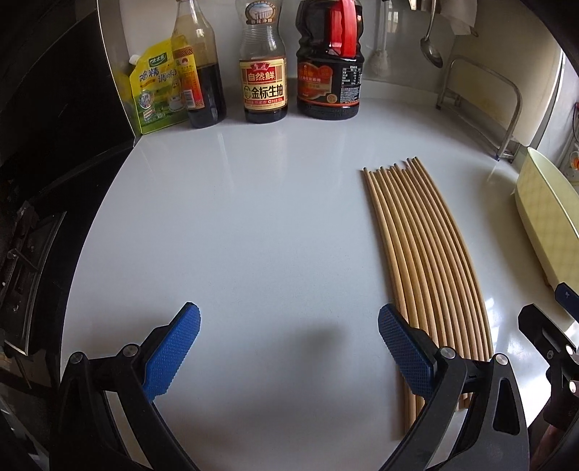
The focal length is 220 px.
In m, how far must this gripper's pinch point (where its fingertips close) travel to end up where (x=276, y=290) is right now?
0.02

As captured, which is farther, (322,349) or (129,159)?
(129,159)

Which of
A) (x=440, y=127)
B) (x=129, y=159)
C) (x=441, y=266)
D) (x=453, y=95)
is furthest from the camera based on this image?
(x=453, y=95)

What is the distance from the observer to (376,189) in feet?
0.65

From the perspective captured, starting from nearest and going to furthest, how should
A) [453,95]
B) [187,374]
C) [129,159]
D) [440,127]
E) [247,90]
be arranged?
1. [187,374]
2. [247,90]
3. [129,159]
4. [440,127]
5. [453,95]

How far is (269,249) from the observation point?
16.4 centimetres

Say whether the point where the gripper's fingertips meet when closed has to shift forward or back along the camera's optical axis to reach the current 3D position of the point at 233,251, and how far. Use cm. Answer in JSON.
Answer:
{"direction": "forward", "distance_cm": 3.3}

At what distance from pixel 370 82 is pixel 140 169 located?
0.45 meters

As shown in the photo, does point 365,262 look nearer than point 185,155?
Yes

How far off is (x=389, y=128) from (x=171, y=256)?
13.18 inches

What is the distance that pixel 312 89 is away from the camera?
0.849 feet

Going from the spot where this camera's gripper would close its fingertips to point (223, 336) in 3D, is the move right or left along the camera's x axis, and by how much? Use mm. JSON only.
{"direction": "left", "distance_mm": 42}

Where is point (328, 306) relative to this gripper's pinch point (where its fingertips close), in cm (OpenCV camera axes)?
(2.5, 0.6, 0.8)

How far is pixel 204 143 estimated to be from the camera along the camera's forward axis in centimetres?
26.5

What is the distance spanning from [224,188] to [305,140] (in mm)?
122

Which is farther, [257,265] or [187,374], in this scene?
[257,265]

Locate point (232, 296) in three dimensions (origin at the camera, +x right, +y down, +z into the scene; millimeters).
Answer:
(-39, 36, 143)

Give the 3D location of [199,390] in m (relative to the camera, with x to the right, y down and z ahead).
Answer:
(-0.056, 0.091, 0.106)

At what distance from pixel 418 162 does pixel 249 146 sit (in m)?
0.21

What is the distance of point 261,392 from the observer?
0.11 metres

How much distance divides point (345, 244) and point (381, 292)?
0.05 meters

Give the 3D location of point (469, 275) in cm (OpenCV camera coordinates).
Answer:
(15.0, 2.7, 13.9)

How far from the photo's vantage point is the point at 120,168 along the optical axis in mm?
256

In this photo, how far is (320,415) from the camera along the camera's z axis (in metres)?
0.10

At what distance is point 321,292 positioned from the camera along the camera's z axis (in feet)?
0.47

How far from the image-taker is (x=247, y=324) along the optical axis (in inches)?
5.20

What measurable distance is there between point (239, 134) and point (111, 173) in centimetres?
21.5
